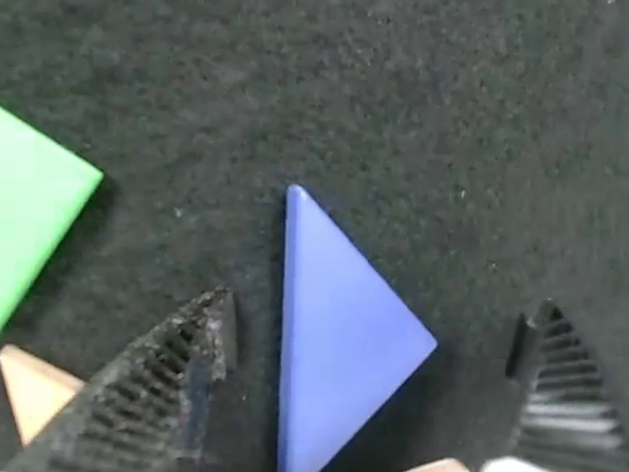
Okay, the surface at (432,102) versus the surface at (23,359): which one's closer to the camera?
The surface at (23,359)
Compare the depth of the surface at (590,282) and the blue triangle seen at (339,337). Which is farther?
The surface at (590,282)
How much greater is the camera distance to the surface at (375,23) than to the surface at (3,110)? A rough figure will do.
3 centimetres
